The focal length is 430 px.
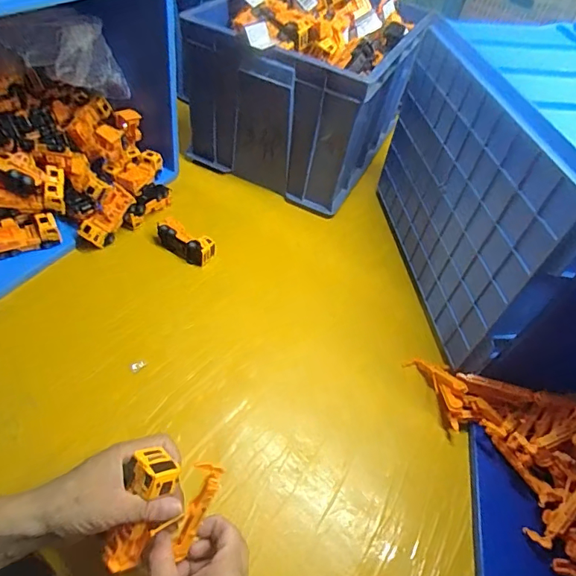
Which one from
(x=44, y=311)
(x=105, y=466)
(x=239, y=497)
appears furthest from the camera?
(x=44, y=311)

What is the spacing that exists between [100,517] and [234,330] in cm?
31.8

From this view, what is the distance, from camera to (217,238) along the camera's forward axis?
757 millimetres

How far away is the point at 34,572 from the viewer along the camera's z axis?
1.648 feet

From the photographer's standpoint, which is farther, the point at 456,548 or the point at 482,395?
the point at 482,395

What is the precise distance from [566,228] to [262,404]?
407 millimetres

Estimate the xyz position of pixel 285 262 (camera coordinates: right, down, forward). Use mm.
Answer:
(-5, -44, 741)

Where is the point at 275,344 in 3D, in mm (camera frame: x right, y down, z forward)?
(-18, 85, 632)

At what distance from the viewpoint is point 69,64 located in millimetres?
674

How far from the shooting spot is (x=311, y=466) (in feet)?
1.70

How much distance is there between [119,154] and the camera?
2.515 ft

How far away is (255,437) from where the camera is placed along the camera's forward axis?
1.760 ft

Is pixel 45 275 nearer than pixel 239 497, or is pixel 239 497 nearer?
pixel 239 497

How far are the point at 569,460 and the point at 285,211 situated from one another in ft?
1.98

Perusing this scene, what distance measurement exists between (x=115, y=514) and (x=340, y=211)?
67.6 cm

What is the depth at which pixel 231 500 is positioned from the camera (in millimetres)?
482

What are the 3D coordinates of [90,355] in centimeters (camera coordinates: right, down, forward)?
(-26.9, 9.3, 58.2)

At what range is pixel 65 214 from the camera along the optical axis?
0.69 metres

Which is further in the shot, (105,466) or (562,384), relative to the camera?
(562,384)

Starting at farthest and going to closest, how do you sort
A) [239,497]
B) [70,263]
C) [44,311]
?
[70,263] → [44,311] → [239,497]

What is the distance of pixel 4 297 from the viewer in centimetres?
61.4

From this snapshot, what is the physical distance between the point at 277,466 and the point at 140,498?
0.18 metres

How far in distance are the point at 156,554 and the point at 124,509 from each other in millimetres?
51
